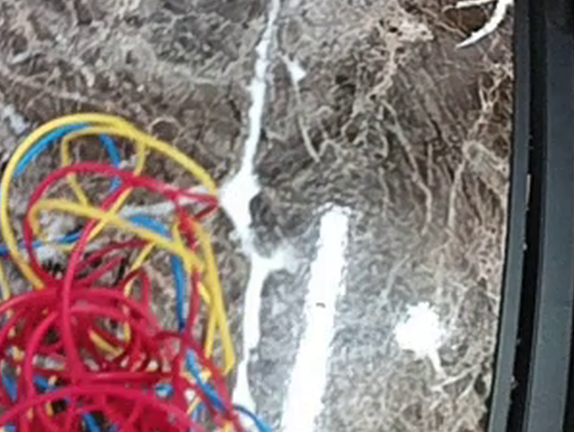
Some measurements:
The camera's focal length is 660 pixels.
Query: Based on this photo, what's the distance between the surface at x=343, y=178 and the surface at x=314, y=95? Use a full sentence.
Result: A string stretched from the surface at x=343, y=178 to the surface at x=314, y=95 would measure 1.4 in.
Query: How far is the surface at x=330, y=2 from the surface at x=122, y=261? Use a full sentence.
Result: The vector from the surface at x=330, y=2 to the surface at x=122, y=261 has a length of 5.5 in.
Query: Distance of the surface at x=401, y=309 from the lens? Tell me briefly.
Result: The scene depth at the surface at x=401, y=309 is 9.3 in.
